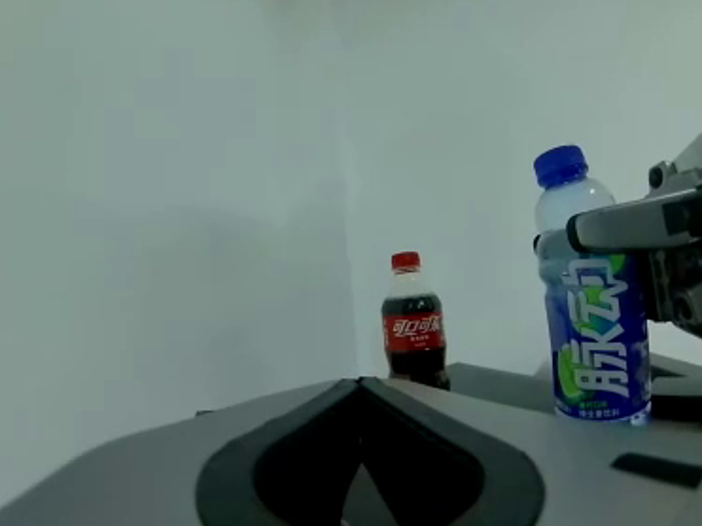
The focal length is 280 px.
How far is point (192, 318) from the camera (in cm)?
36.8
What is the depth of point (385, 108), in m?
0.649
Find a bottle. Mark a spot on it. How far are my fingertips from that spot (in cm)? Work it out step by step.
Where the fingertips would meet: at (367, 362), depth ≈ 11.0 cm
Bottle: at (415, 341), depth ≈ 24.9 cm
Forward = object depth - fingertip depth = 24.9 - 11.0 = 13.9 cm
Right of the fingertips ≈ 5.3 cm
Down from the fingertips ≈ 4.8 cm
Total distance = √(forward² + right² + down²) = √(13.9² + 5.3² + 4.8²) = 15.6 cm
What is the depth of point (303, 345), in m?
0.570
